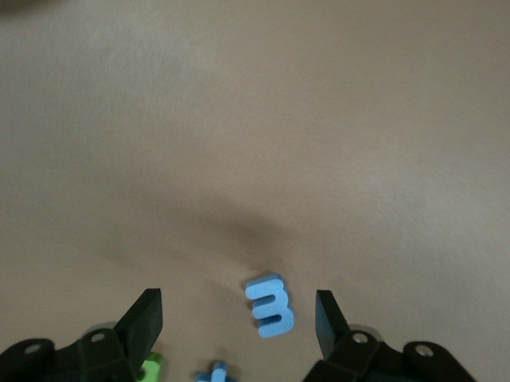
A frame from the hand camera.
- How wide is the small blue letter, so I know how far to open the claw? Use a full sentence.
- Edge to edge, the small blue letter spans 2.4 cm.
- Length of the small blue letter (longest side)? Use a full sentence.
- In real life, the small blue letter is about 3.8 cm long.
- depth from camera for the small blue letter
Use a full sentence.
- The distance between the lens and the small blue letter is 19.2 cm.
